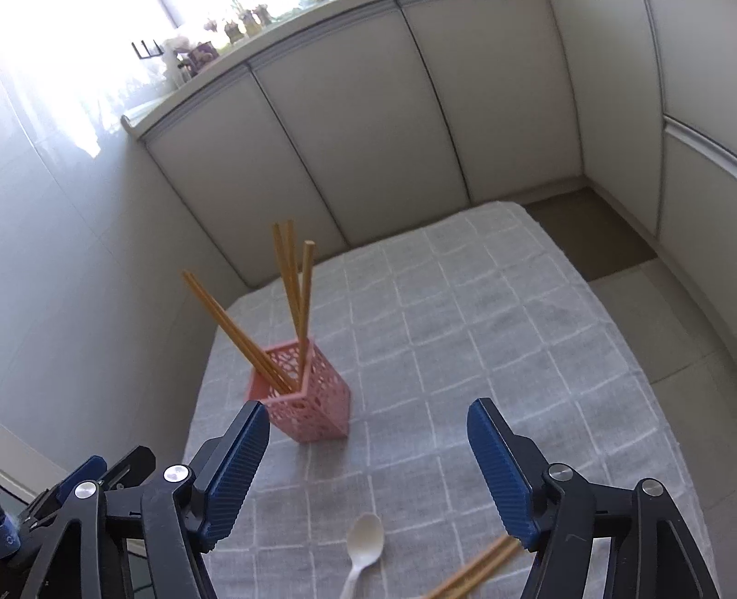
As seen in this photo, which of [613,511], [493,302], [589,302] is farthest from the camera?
[493,302]

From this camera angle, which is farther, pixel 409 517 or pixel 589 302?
pixel 589 302

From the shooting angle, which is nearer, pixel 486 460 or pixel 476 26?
pixel 486 460

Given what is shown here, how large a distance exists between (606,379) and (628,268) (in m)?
0.601

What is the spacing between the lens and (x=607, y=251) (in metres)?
0.735

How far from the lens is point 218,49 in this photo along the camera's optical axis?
95.7 cm

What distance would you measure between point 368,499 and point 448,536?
0.086m

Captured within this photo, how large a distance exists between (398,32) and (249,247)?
0.749 meters

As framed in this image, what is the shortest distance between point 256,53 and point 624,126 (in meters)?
0.872

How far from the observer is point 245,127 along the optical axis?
74.7 cm

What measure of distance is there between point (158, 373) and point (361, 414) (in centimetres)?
54.8

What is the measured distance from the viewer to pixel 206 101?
0.681 m

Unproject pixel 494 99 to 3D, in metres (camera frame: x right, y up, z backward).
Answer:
(0.317, 0.538, -0.713)

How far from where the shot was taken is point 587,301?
0.339m

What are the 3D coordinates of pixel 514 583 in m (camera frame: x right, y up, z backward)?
(0.115, -0.217, -0.192)

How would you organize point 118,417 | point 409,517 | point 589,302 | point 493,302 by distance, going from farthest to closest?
1. point 118,417
2. point 493,302
3. point 589,302
4. point 409,517

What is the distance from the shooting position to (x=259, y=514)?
31.8 cm

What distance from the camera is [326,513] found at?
0.976 feet

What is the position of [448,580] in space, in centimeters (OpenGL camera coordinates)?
(6.4, -22.0, -21.1)

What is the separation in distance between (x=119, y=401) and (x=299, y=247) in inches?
26.50

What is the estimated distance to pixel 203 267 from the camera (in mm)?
913

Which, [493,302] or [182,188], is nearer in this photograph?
[493,302]

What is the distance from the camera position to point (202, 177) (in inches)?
32.67
